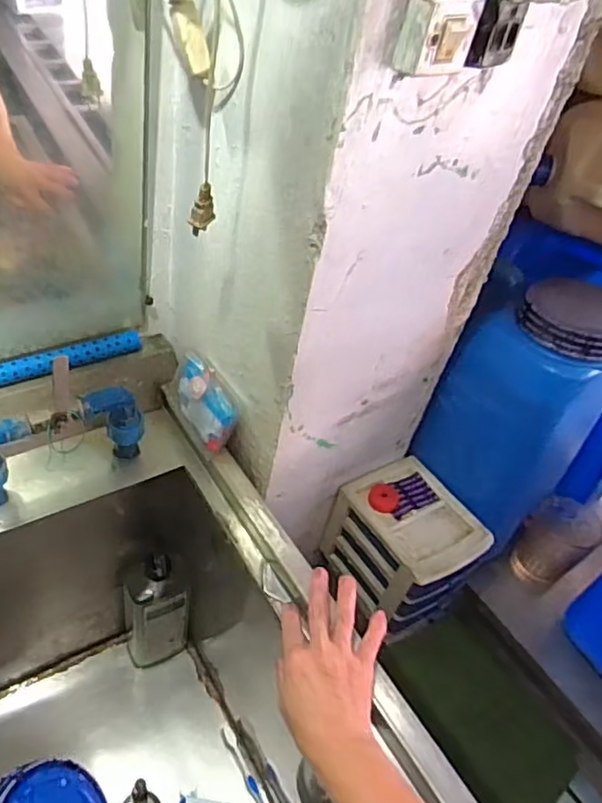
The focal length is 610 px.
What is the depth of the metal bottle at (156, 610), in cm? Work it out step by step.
Edges: (155, 553), (161, 663)
Real size ≈ 16.0 cm
Size in pixels = √((161 - 155)² + (663 - 553)²) = 110 px
Depth = focal length · real size / size in pixels = 610 · 16.0 / 110 = 88.7 cm
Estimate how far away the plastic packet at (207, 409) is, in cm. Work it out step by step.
Edges: (182, 359), (225, 443)
Real size ≈ 11.7 cm
Size in pixels = √((225 - 182)² + (443 - 359)²) = 94 px
Depth = focal length · real size / size in pixels = 610 · 11.7 / 94 = 75.9 cm
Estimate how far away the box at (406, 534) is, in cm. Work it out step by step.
Edges: (340, 488), (449, 597)
Real size ≈ 21.9 cm
Size in pixels = √((449 - 340)² + (597 - 488)²) = 154 px
Depth = focal length · real size / size in pixels = 610 · 21.9 / 154 = 86.7 cm
